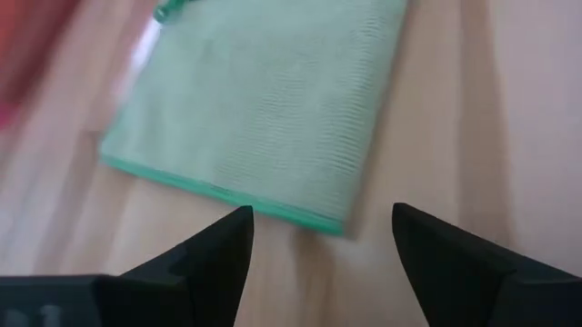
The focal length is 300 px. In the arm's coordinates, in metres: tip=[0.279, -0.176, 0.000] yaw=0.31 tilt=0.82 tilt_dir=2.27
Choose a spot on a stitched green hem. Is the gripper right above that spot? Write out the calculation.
Stitched green hem: at (306, 218)
Where the gripper would land: (328, 223)
Error right in the picture: about -0.010 m
Error up in the picture: about 0.003 m
Picture right, in the arm's axes = (cos(yaw), sin(yaw)) = (cos(0.31), sin(0.31)) = (0.952, 0.305)
Picture up, in the arm's axes = (-sin(yaw), cos(yaw)) = (-0.305, 0.952)
Move = error right * picture right + error up * picture up = -0.010 * (0.952, 0.305) + 0.003 * (-0.305, 0.952) = (-0.010, 0.000) m
Goal = tip + move = (0.279, -0.176) + (-0.010, 0.000) = (0.269, -0.176) m
Distance to move = sqrt((-0.010)^2 + 0.000^2) = 0.010 m
Lined up (within 0.02 m)? 0.010 < 0.02, so yes
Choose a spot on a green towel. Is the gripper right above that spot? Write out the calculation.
Green towel: at (243, 126)
Where the gripper would land: (328, 223)
Error right in the picture: about -0.044 m
Error up in the picture: about 0.055 m
Picture right, in the arm's axes = (cos(yaw), sin(yaw)) = (cos(0.31), sin(0.31)) = (0.952, 0.305)
Picture up, in the arm's axes = (-sin(yaw), cos(yaw)) = (-0.305, 0.952)
Move = error right * picture right + error up * picture up = -0.044 * (0.952, 0.305) + 0.055 * (-0.305, 0.952) = (-0.059, 0.039) m
Goal = tip + move = (0.279, -0.176) + (-0.059, 0.039) = (0.220, -0.137) m
Distance to move = sqrt((-0.059)^2 + 0.039^2) = 0.071 m
Lined up (within 0.02 m)? 0.071 >= 0.02, so no
